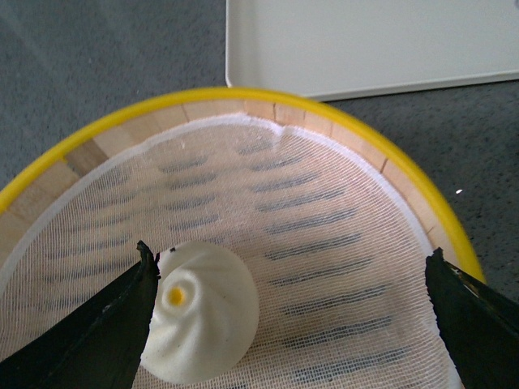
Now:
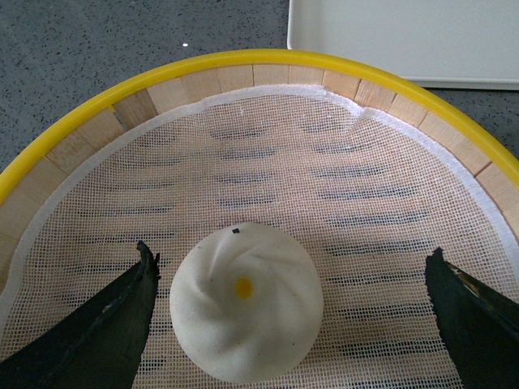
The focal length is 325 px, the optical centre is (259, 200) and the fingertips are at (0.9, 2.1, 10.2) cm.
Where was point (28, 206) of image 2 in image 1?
out of view
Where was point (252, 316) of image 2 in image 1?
[186, 320]
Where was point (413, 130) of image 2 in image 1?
[326, 140]
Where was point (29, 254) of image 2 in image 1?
[2, 298]
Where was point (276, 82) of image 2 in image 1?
[206, 115]
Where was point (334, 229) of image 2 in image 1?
[271, 237]
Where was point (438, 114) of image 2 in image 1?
[340, 124]
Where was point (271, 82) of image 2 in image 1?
[202, 116]
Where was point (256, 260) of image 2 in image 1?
[186, 272]
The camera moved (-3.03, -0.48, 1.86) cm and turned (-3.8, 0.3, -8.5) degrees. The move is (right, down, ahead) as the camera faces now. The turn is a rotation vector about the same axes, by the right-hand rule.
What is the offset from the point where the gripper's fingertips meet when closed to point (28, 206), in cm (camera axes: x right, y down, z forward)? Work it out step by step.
Match in image 1: out of view, so can't triangulate
Depth ≈ 13.1 cm
Right of the camera = (x − centre x) × depth / focal length = (28 − 259) × 13.1 / 325 = -9.3 cm
Down from the camera = (y − centre y) × depth / focal length = (206 − 200) × 13.1 / 325 = 0.2 cm
Offset = (right, down, depth) − fingertips = (-9.3, 0.2, 13.1) − (0.9, 2.1, 10.2) = (-10.2, -1.9, 2.9) cm
Between the fingers? no
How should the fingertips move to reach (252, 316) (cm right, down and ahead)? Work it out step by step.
Match in image 1: (186, 320)
Lens distortion: small
With the camera's turn undone = (186, 320) rotated by (3.8, -0.3, 8.5) degrees = (171, 284)
Shift in x = 171 − 252 = -81 px
Pixels from centre = 171 − 259 = -88 px
Depth = (focal length × move right − pixels from centre × move ahead) / shift = (325 × (-3.03) − (-88) × 1.86) / (-81) = (-984.75 − (-163.68)) / (-81) = -821.07 / (-81) = 10.1 cm
Right of the camera = (x − centre x) × depth / focal length = (252 − 259) × 10.1 / 325 = -0.2 cm
Down from the camera = (y − centre y) × depth / focal length = (316 − 200) × 10.1 / 325 = 3.6 cm
Offset = (right, down, depth) − fingertips = (-0.2, 3.6, 10.1) − (0.9, 2.1, 10.2) = (-1.1, 1.5, -0.1) cm
Between the fingers? maybe
